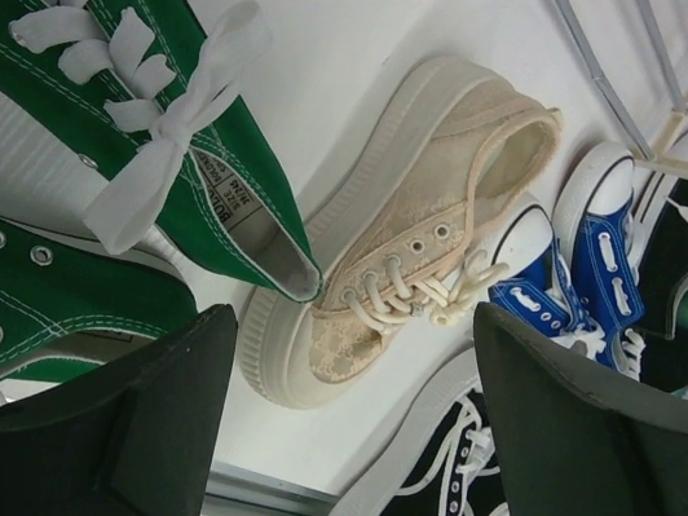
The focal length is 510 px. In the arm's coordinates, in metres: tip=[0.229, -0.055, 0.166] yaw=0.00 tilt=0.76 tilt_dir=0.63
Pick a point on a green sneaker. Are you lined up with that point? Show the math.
Green sneaker: pixel (86, 32)
Going straight down, the gripper lands at: (221, 219)
Offset right in the picture ≈ -0.039 m
Offset up in the picture ≈ 0.076 m
Picture right, in the arm's axes = (cos(yaw), sin(yaw)) = (cos(0.00), sin(0.00)) = (1.000, 0.000)
Picture up, in the arm's axes = (-sin(yaw), cos(yaw)) = (0.000, 1.000)
Move = offset right · picture right + offset up · picture up = -0.039 · (1.000, 0.000) + 0.076 · (0.000, 1.000) = (-0.039, 0.076) m
Goal = tip + move = (0.229, -0.055) + (-0.039, 0.076) = (0.190, 0.021) m
Distance to move = √((-0.039)² + 0.076²) = 0.085 m
Lined up (within 0.02 m)? 0.085 ≥ 0.02, so no
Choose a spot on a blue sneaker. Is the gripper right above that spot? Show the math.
Blue sneaker: pixel (599, 242)
Going straight down, the gripper lands at: (221, 219)
Offset right in the picture ≈ 0.362 m
Offset up in the picture ≈ -0.117 m
Picture right, in the arm's axes = (cos(yaw), sin(yaw)) = (cos(0.00), sin(0.00)) = (1.000, 0.000)
Picture up, in the arm's axes = (-sin(yaw), cos(yaw)) = (0.000, 1.000)
Move = offset right · picture right + offset up · picture up = 0.362 · (1.000, 0.000) + (-0.117) · (0.000, 1.000) = (0.362, -0.117) m
Goal = tip + move = (0.229, -0.055) + (0.362, -0.117) = (0.591, -0.172) m
Distance to move = √(0.362² + (-0.117)²) = 0.380 m
Lined up (within 0.02 m)? 0.380 ≥ 0.02, so no
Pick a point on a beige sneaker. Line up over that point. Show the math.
Beige sneaker: pixel (459, 145)
Going straight down, the gripper lands at: (221, 219)
Offset right in the picture ≈ 0.139 m
Offset up in the picture ≈ 0.012 m
Picture right, in the arm's axes = (cos(yaw), sin(yaw)) = (cos(0.00), sin(0.00)) = (1.000, 0.000)
Picture up, in the arm's axes = (-sin(yaw), cos(yaw)) = (0.000, 1.000)
Move = offset right · picture right + offset up · picture up = 0.139 · (1.000, 0.000) + 0.012 · (0.000, 1.000) = (0.139, 0.012) m
Goal = tip + move = (0.229, -0.055) + (0.139, 0.012) = (0.368, -0.043) m
Distance to move = √(0.139² + 0.012²) = 0.140 m
Lined up before the move (within 0.02 m)? 0.140 ≥ 0.02, so no
